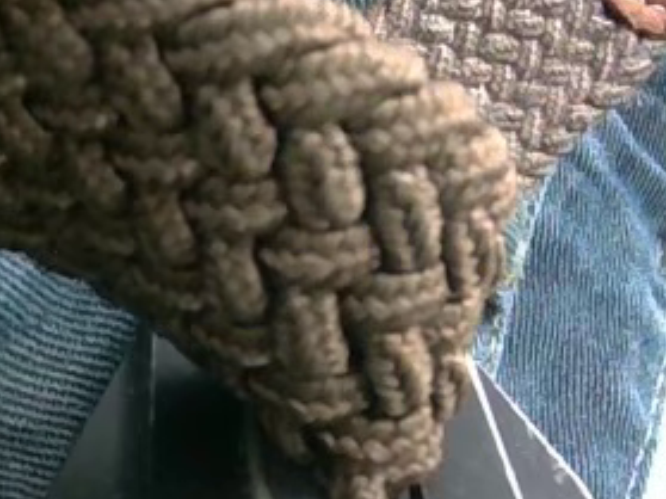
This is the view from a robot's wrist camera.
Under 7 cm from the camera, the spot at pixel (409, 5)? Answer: no
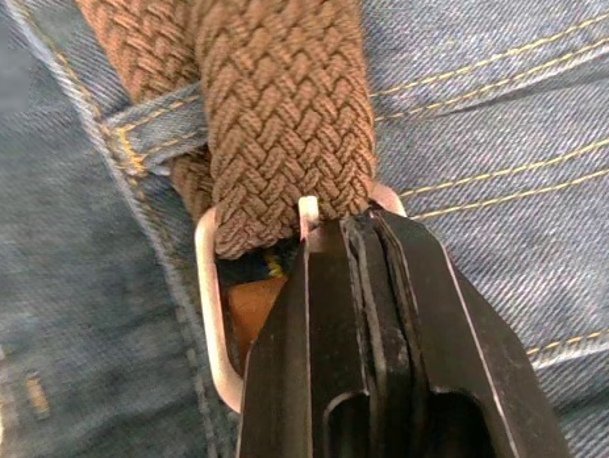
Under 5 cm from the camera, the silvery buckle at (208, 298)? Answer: no
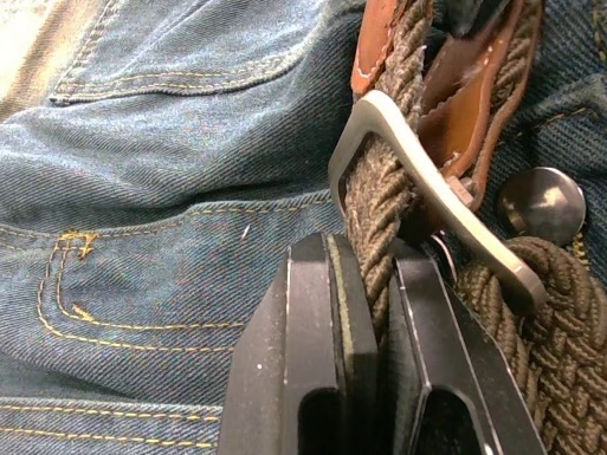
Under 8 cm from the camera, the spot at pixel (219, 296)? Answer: no
